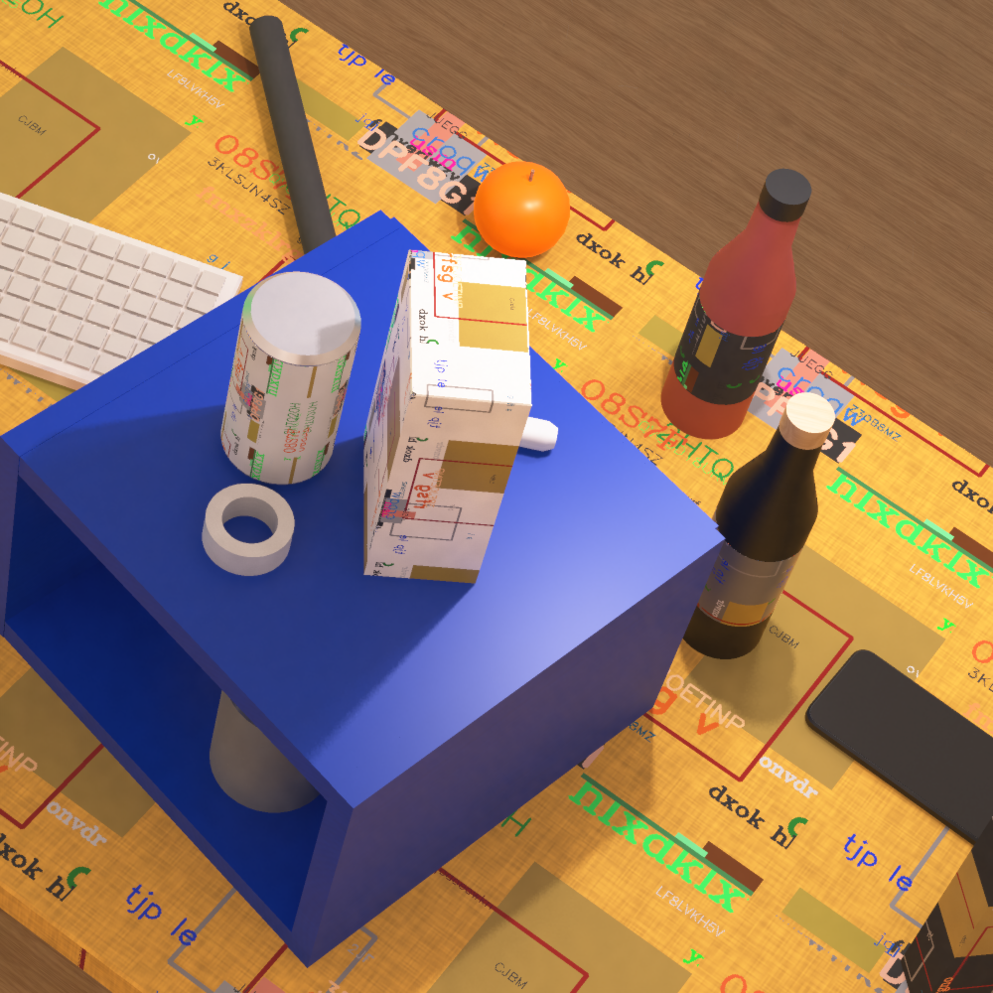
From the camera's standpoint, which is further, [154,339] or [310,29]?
[310,29]

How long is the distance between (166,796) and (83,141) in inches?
21.16

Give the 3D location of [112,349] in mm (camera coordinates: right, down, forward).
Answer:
(-255, -98, 2007)

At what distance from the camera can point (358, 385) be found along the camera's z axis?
5.915 feet

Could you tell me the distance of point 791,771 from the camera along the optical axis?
193.3 cm

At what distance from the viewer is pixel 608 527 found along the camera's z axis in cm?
177.6

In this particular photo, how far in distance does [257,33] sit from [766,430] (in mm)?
472

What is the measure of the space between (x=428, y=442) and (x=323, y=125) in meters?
0.611

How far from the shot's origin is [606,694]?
1840 mm

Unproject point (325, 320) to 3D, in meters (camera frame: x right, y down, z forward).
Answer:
(-0.095, -0.097, 1.670)

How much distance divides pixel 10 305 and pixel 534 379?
396 mm

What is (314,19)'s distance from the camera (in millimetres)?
3368

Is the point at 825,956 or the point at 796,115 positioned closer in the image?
the point at 825,956

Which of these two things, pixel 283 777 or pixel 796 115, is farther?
pixel 796 115

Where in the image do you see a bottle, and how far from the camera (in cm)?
(762, 532), 185.9 cm

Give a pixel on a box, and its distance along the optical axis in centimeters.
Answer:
(445, 416), 160.3 centimeters

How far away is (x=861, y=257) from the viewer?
10.861 feet

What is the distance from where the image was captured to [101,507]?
1719mm

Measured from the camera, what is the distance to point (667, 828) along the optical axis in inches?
74.47
